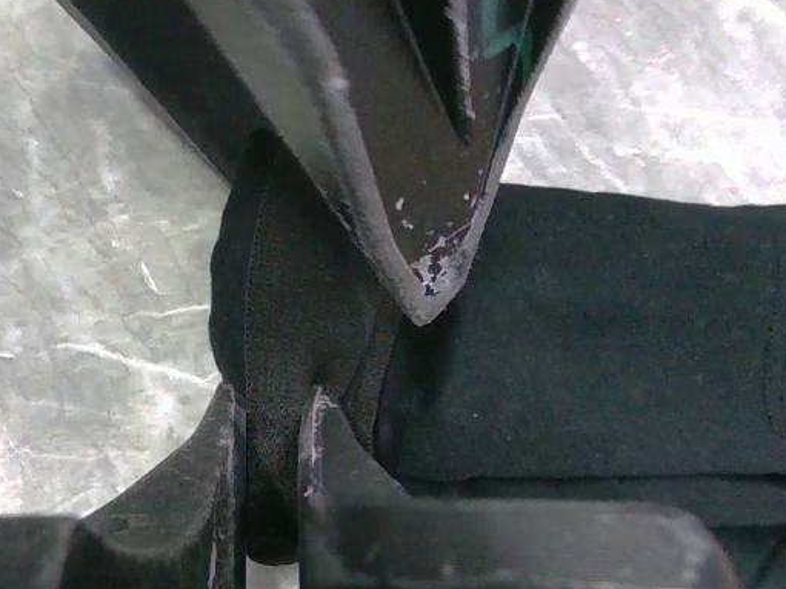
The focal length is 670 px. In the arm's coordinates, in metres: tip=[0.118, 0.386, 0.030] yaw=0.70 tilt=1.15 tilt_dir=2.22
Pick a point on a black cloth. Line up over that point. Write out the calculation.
Black cloth: at (612, 377)
Spot straight below the gripper: (282, 418)
Gap right in the picture: about 0.091 m
Gap up in the picture: about 0.013 m
Picture right, in the arm's axes = (cos(yaw), sin(yaw)) = (cos(0.70), sin(0.70)) = (0.765, 0.644)
Picture up, in the arm's axes = (-sin(yaw), cos(yaw)) = (-0.644, 0.765)
Move = gap right * picture right + gap up * picture up = 0.091 * (0.765, 0.644) + 0.013 * (-0.644, 0.765) = (0.061, 0.069) m
New position = tip + move = (0.118, 0.386) + (0.061, 0.069) = (0.179, 0.455) m
Length of the move = sqrt(0.061^2 + 0.069^2) = 0.092 m
Lined up before the move (within 0.02 m)? 0.092 >= 0.02, so no
